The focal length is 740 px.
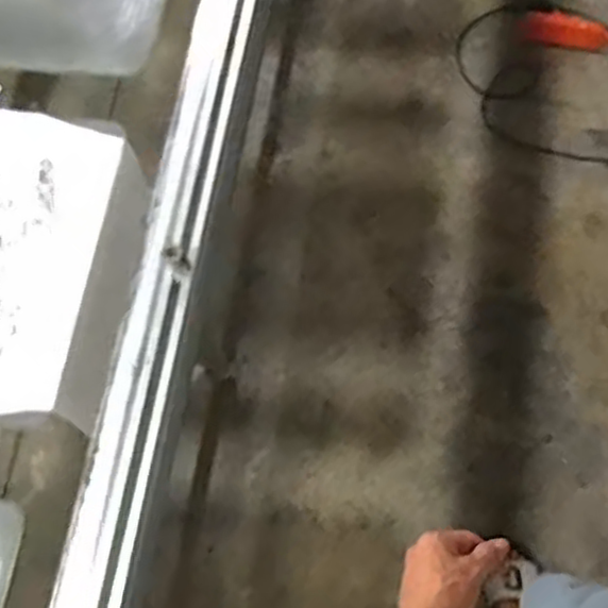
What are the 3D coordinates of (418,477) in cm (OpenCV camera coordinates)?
(22.8, 34.8, 143.0)

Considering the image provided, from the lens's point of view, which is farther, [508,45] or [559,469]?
[508,45]

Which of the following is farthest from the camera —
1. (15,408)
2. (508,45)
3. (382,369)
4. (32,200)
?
(508,45)

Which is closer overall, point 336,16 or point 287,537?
point 287,537

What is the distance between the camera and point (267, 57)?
1855 millimetres

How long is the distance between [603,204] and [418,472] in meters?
0.719

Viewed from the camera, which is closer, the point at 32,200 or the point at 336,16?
the point at 32,200

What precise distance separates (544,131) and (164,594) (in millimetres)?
1297

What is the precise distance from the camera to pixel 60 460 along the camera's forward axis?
5.118 ft

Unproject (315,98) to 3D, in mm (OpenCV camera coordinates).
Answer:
(34, -475, 1811)

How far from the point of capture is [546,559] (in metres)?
1.313

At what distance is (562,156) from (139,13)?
101.7cm

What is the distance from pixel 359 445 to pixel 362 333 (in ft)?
0.811

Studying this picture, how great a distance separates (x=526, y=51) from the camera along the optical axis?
1.778 metres

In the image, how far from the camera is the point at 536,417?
4.781 ft

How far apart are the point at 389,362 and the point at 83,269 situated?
32.18 inches

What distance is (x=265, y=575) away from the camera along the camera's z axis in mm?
1413

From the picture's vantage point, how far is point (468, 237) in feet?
5.332

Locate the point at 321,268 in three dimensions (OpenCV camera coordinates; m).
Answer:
(0.042, -0.074, 1.628)

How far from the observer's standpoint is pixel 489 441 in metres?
1.447

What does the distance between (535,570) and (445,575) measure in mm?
789

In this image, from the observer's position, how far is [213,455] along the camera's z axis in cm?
153.6

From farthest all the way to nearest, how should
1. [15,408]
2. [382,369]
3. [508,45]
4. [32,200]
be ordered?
[508,45], [382,369], [32,200], [15,408]
